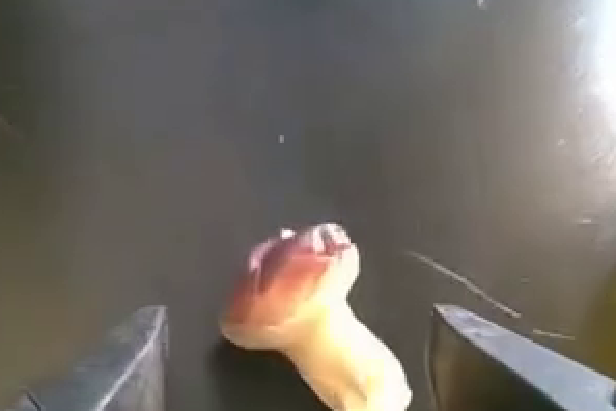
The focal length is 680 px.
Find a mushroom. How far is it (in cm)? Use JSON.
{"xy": [287, 314], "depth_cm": 11.4}
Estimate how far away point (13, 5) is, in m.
0.158
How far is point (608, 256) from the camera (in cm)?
15.1
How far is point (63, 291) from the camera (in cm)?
12.6
